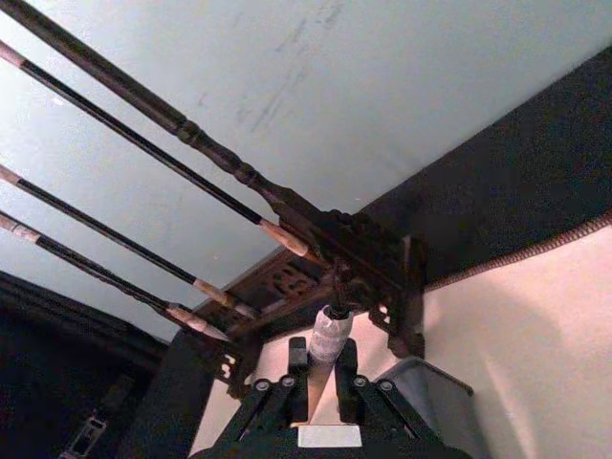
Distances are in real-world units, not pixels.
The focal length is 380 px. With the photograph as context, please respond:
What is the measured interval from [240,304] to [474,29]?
29.9 cm

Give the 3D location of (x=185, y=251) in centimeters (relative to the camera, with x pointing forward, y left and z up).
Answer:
(65.2, 20.6, -3.8)

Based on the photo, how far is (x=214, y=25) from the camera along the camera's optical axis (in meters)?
0.333

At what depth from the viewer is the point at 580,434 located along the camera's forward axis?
0.160m

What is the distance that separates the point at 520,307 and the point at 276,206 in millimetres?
155

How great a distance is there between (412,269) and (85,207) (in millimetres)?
557

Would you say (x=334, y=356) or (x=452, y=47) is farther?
(x=452, y=47)

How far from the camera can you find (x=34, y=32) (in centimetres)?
18.7

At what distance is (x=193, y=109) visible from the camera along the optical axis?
41.0 centimetres

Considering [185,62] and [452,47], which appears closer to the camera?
[452,47]

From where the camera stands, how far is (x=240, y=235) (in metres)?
0.575

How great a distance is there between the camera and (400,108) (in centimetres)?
35.2

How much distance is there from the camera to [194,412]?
542 mm

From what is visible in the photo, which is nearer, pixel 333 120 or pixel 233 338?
pixel 333 120

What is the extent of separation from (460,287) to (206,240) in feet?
1.445

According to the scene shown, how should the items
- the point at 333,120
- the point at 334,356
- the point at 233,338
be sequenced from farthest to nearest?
the point at 233,338 > the point at 333,120 > the point at 334,356

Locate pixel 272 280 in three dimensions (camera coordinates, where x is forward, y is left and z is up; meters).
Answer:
(0.317, 0.027, -0.043)

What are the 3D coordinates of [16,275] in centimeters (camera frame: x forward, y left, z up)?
(92.2, 71.0, -11.4)

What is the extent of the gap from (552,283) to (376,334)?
13.9cm

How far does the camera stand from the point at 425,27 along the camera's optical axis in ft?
0.965

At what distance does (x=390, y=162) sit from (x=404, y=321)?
19.9cm

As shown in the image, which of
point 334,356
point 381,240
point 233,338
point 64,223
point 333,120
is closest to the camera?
point 334,356

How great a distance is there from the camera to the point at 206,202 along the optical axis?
0.533 m
